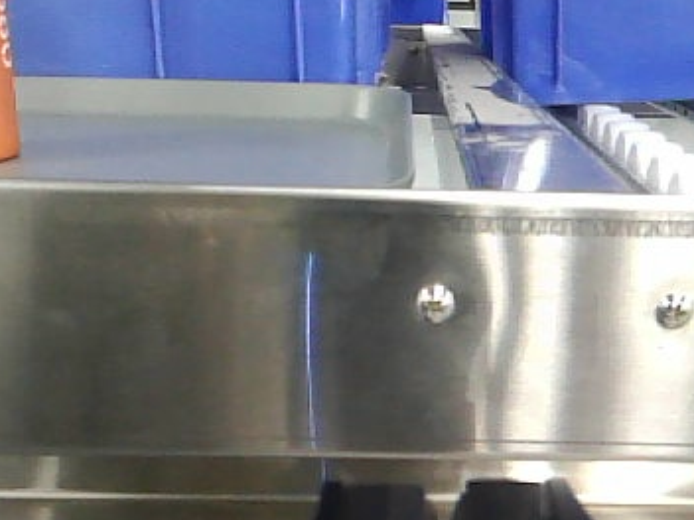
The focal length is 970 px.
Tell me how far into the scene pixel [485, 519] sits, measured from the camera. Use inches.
4.0 in.
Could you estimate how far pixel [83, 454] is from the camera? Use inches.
9.4 in.
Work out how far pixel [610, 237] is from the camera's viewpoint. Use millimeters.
216 mm.
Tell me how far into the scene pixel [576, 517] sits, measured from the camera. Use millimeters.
100 mm.
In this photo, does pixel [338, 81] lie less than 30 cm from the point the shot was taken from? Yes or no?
No.
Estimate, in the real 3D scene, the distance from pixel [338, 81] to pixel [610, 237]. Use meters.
0.278 m.
